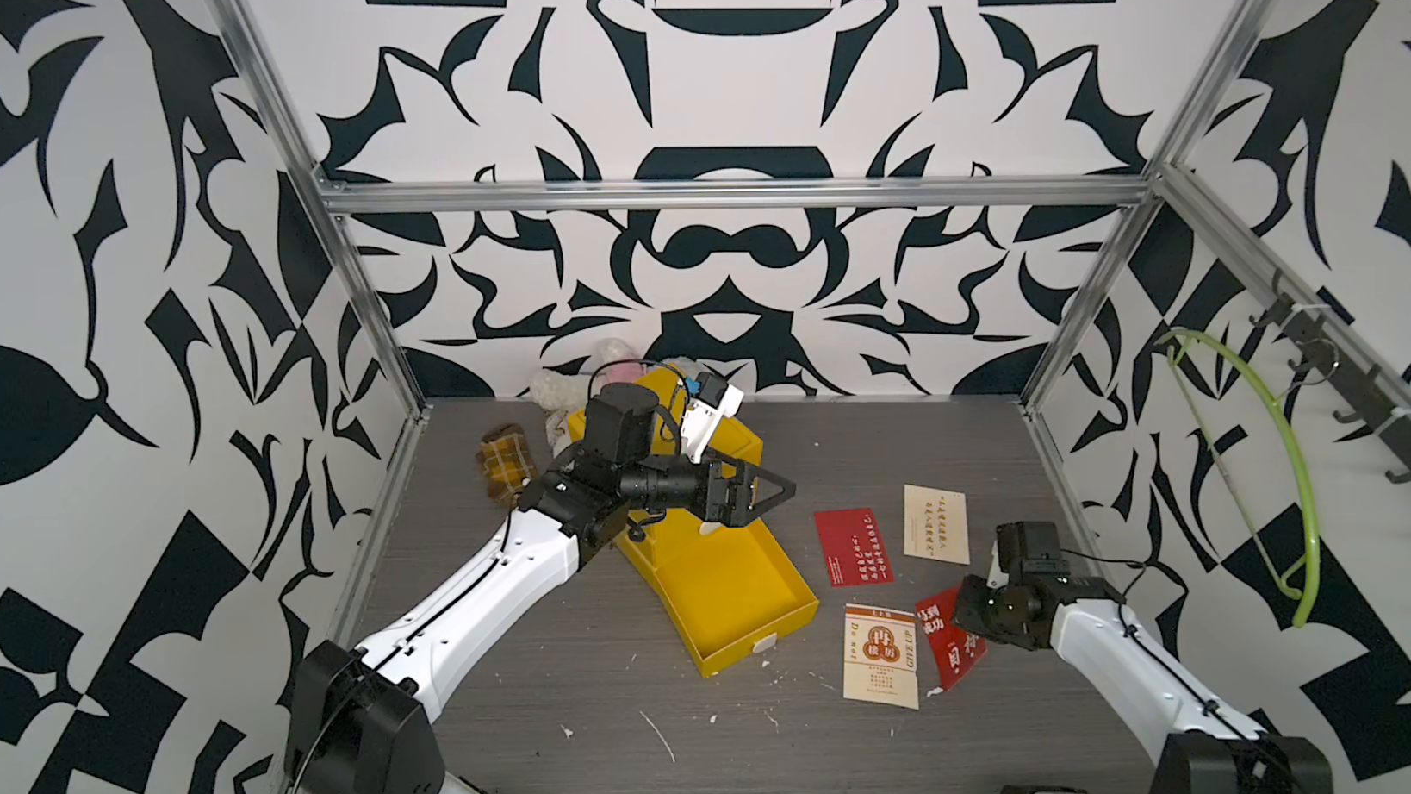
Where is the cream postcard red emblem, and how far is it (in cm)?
(880, 664), 90.4 cm
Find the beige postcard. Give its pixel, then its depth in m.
(935, 530), 1.051 m
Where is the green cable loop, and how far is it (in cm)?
(1172, 340), 91.0 cm
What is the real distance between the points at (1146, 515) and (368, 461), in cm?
124.7
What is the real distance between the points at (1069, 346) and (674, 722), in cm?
92.8
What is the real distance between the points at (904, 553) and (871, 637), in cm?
15.9
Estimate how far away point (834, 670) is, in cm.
90.1
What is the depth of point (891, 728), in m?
0.854
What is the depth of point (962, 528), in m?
1.040
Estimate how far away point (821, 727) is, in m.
0.861
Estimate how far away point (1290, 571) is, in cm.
70.2
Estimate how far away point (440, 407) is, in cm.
124.5
